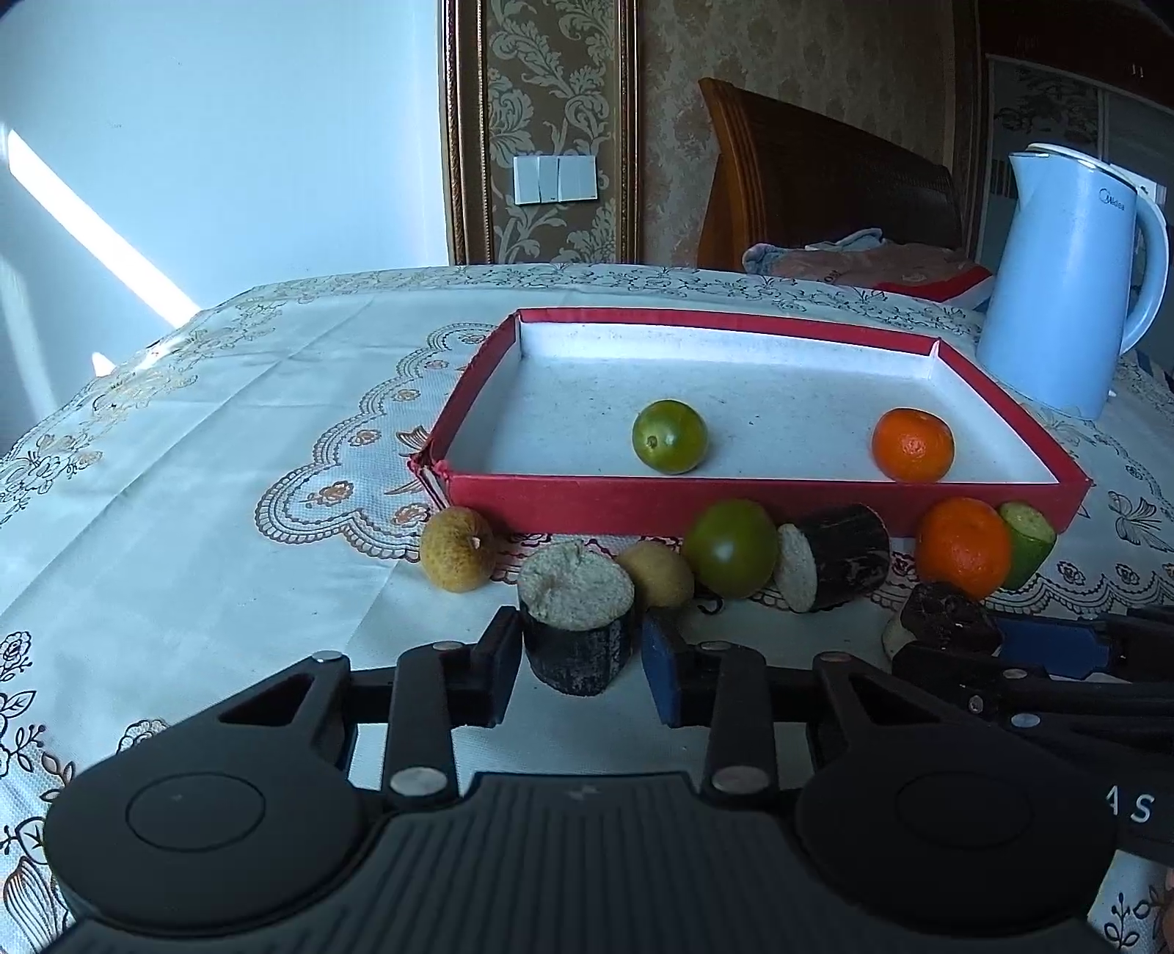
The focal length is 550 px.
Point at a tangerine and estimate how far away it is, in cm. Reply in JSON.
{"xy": [912, 445], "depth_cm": 23.0}
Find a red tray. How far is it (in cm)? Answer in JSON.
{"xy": [764, 496], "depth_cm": 19.6}
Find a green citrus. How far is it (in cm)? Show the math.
Position in the image: (670, 446)
Endpoints: (632, 437), (708, 437)
Apparent size = 708 - 632 = 76 px
Actual size: about 3.4 cm
Depth = focal length * actual size / apparent size = 550 * 3.4 / 76 = 24.6 cm
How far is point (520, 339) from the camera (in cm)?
35.6
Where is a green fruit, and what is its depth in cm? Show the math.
Position in the image: (731, 549)
Endpoints: (710, 507), (759, 590)
Apparent size = sqrt((759 - 710)^2 + (590 - 507)^2) = 96 px
Actual size: about 3.3 cm
Depth = focal length * actual size / apparent size = 550 * 3.3 / 96 = 18.9 cm
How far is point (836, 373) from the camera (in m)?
0.352
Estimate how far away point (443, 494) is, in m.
0.201
